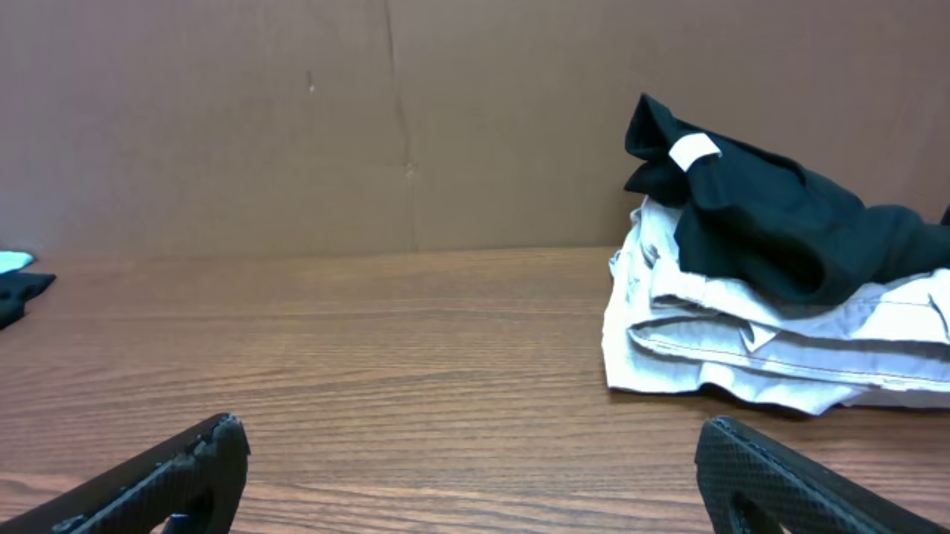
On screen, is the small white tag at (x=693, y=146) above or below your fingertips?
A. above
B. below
A
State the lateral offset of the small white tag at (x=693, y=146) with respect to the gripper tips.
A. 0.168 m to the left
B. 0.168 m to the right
B
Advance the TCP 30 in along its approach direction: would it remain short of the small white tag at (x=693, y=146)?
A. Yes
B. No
B
